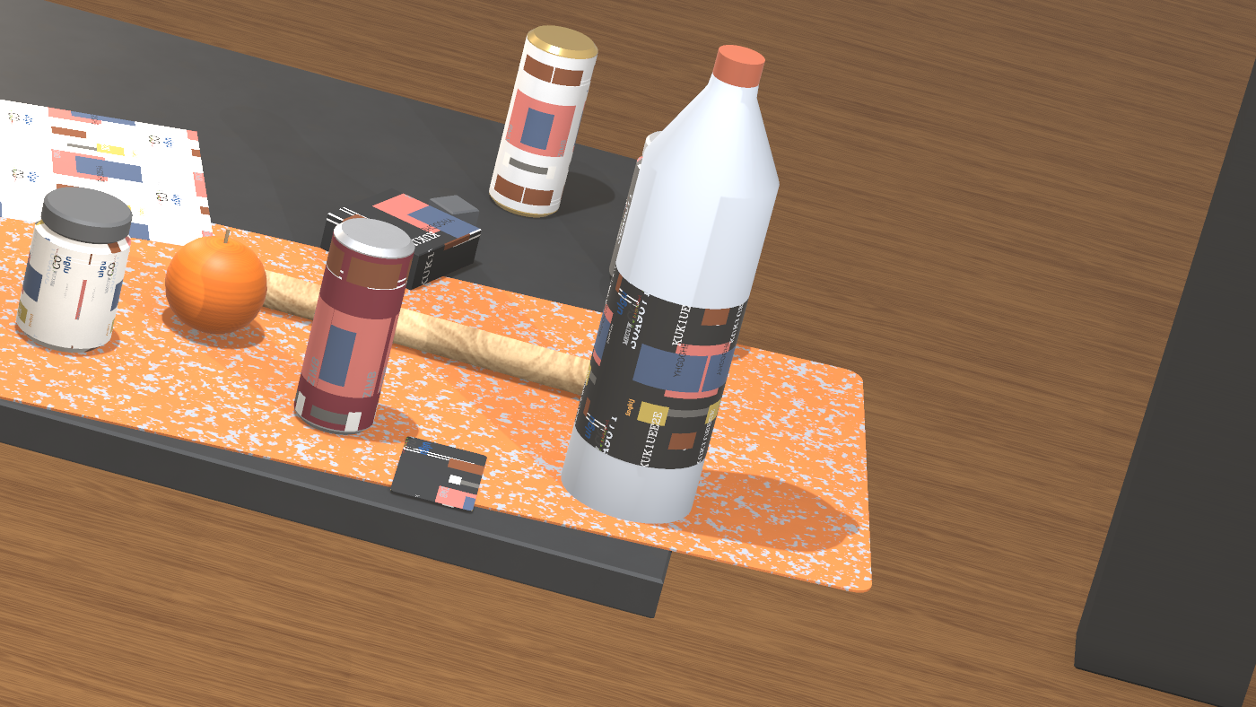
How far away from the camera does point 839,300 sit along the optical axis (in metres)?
5.84

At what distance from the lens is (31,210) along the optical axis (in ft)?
10.67

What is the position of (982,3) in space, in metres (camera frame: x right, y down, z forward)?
(0.528, -0.521, 7.020)

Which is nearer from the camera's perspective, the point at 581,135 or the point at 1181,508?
the point at 1181,508

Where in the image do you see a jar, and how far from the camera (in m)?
[75, 270], 3.031 m

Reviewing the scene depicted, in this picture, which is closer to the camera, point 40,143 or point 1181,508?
point 40,143

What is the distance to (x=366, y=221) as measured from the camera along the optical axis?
3.03 meters

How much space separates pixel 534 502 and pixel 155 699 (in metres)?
1.58

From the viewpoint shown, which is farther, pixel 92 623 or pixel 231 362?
pixel 92 623

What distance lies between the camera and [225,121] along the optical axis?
11.443 feet

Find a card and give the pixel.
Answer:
(439, 474)

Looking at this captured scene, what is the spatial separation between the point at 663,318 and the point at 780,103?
3.47 m

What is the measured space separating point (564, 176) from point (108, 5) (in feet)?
9.18

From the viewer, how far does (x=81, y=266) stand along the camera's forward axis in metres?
3.03

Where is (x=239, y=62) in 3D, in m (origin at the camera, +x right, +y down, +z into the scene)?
(-0.296, -0.222, 3.602)

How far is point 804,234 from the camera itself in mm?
6014

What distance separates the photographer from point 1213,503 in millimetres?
4970

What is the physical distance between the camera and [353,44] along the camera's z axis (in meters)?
6.25

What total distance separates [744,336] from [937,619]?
0.68 metres
